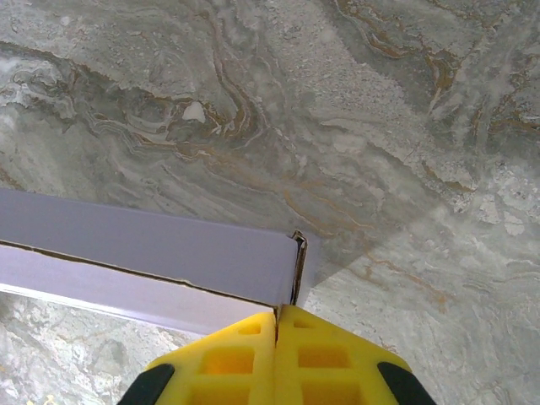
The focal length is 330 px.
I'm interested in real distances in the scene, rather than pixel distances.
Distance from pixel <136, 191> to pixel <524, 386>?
12.5 inches
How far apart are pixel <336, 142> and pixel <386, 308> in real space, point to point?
5.0 inches
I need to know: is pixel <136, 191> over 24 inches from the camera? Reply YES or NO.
NO
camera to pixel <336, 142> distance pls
10.0 inches
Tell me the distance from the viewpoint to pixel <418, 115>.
9.6 inches
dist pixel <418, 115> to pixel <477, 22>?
3.2 inches
